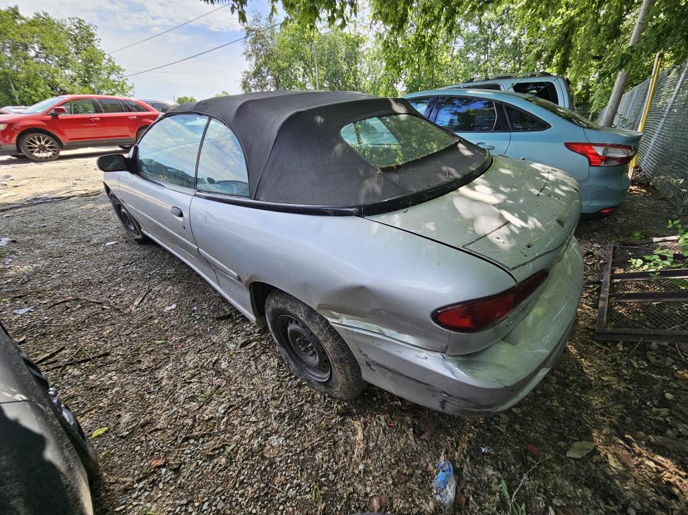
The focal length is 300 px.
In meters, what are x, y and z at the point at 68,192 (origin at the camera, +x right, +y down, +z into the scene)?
(-5.72, -1.35, 6.25)

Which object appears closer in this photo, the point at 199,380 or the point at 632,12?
the point at 199,380

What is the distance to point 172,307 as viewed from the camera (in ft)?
9.03

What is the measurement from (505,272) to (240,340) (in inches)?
77.1

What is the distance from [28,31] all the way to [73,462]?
37.6m

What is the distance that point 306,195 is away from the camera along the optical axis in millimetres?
1566

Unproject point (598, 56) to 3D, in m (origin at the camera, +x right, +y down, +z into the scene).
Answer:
(6.62, -5.21, 7.82)

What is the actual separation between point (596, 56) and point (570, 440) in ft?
33.2

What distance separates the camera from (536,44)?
364 inches

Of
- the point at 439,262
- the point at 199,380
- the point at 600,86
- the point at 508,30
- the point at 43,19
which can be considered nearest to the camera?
the point at 439,262

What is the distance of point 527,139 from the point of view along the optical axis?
3.56 metres

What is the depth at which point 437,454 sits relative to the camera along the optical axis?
1557 mm

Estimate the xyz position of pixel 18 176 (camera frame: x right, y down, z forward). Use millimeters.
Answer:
(-7915, -1960, 7328)

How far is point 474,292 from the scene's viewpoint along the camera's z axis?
109 centimetres

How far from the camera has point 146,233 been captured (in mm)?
3318

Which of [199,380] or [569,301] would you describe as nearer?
[569,301]

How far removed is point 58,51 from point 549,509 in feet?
125

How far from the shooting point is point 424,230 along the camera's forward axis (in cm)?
130

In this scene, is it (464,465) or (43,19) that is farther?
(43,19)

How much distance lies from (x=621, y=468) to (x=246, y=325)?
7.93ft

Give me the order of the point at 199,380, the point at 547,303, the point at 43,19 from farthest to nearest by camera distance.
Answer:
the point at 43,19 → the point at 199,380 → the point at 547,303

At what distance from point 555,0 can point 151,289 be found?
24.1ft

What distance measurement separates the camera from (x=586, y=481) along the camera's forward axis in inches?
55.3
